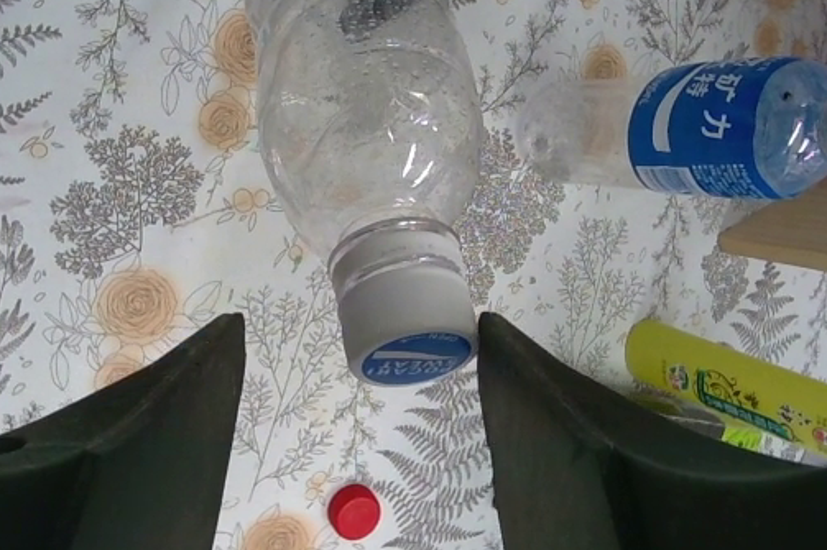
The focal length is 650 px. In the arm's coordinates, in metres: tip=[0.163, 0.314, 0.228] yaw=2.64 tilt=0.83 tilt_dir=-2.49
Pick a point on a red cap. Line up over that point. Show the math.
Red cap: pixel (354, 511)
Going straight down, the gripper lands at: (357, 321)
Gap right in the picture ≈ 0.085 m
Gap up in the picture ≈ -0.178 m
Picture right, in the arm's axes = (cos(yaw), sin(yaw)) = (cos(2.64), sin(2.64)) = (-0.877, 0.481)
Picture up, in the arm's axes = (-sin(yaw), cos(yaw)) = (-0.481, -0.877)
Move = gap right × picture right + gap up × picture up = 0.085 × (-0.877, 0.481) + (-0.178) × (-0.481, -0.877) = (0.011, 0.197) m
New position = tip + move = (0.163, 0.314) + (0.011, 0.197) = (0.174, 0.511) m
Distance to move = √(0.011² + 0.197²) = 0.197 m
Lined up before the move (within 0.02 m)? 0.197 ≥ 0.02, so no
